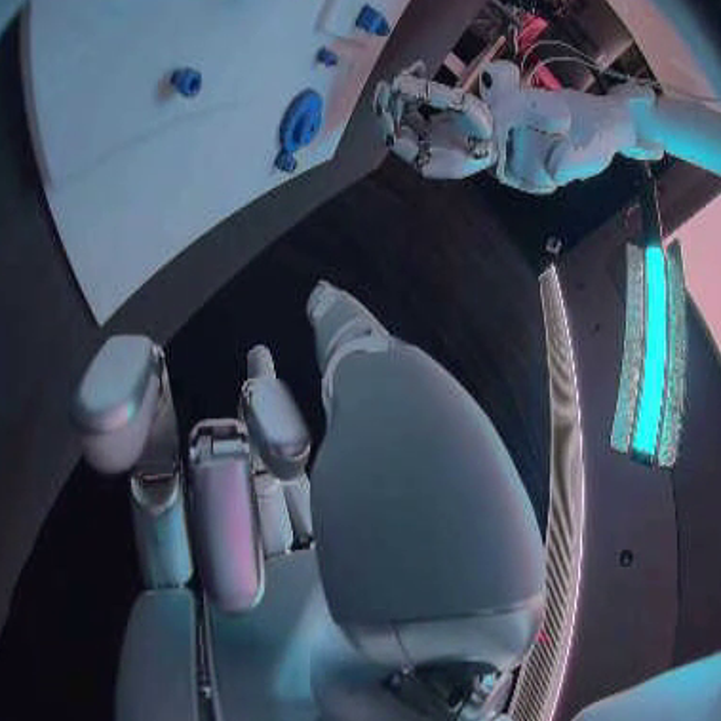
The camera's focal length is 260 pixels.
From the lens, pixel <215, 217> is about 223 millimetres away.
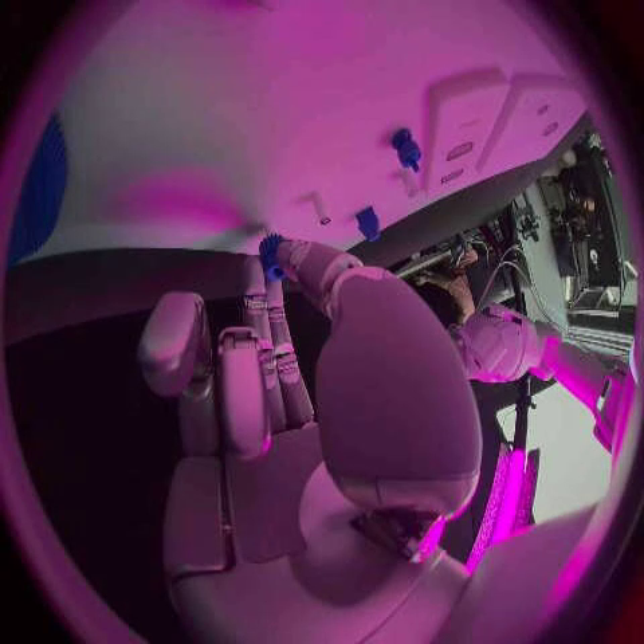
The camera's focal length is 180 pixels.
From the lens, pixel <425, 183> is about 137 millimetres away.
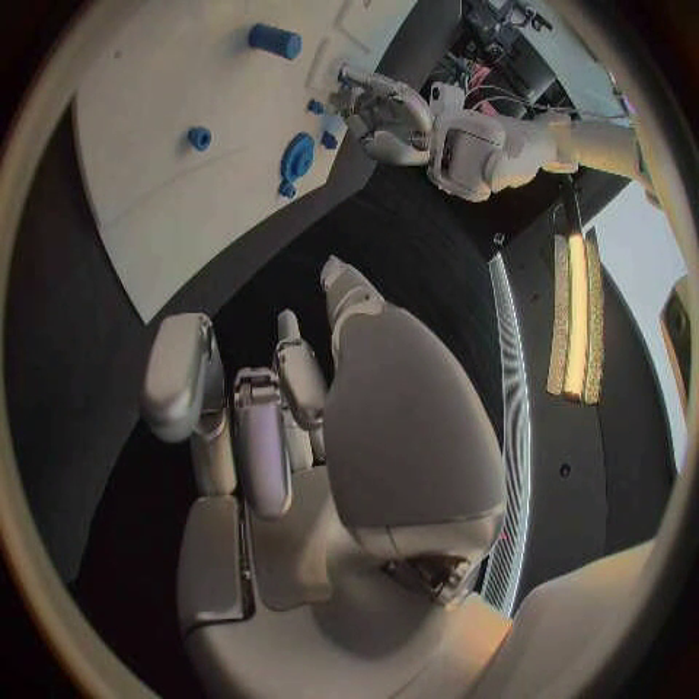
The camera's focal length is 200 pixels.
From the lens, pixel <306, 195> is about 349 millimetres away.
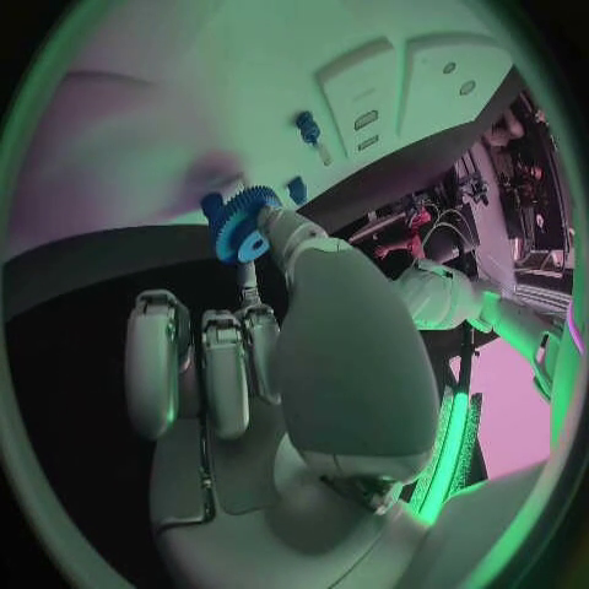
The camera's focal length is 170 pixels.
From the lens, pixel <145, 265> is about 188 millimetres away.
